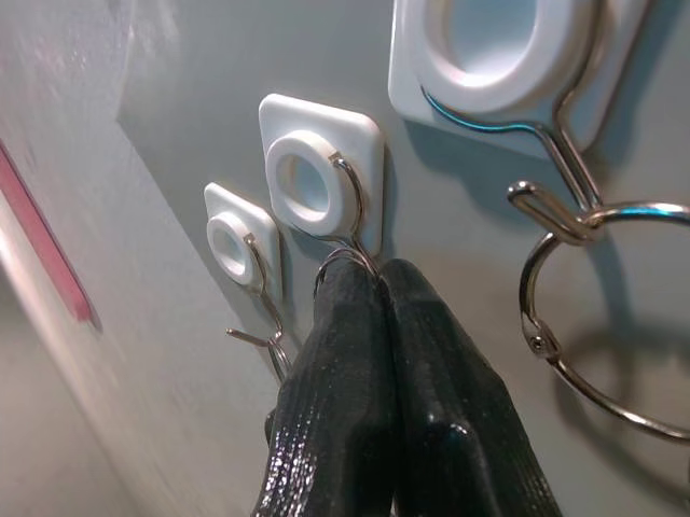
How far is point <590, 135> from where the picture was taken? -> 69 millimeters
Can you see whether point <483, 133> or point <243, 63> is farther from the camera? -> point <243, 63>
Judging from the image, how far is point <678, 333> from point <243, 63>? -> 125 millimeters
Range to point <576, 177>? -> 71 millimeters
Point <385, 168> — depth? -> 107 millimeters
